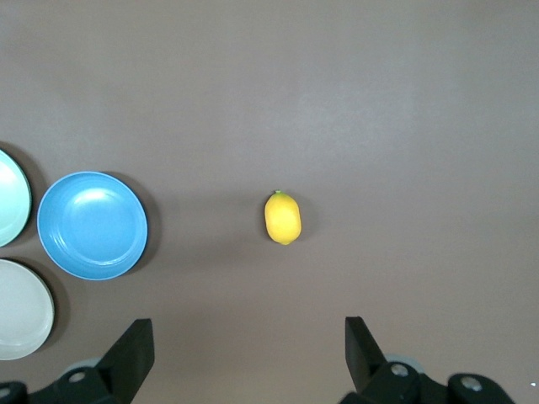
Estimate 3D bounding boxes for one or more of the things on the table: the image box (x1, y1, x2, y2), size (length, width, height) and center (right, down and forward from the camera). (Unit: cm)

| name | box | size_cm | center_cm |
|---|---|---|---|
| blue plate | [37, 172, 147, 280] | [19.0, 18.9, 2.3] | [-31.4, 4.4, 58.4] |

